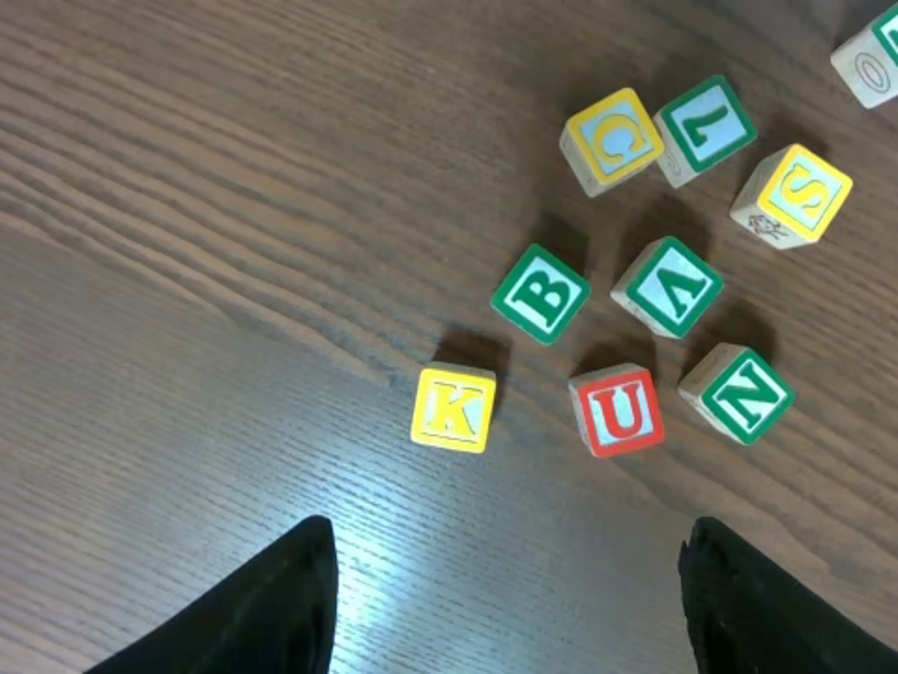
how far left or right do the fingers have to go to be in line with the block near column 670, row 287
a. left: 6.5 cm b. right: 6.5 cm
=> b.
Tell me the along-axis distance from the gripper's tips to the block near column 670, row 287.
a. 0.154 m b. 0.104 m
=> a.
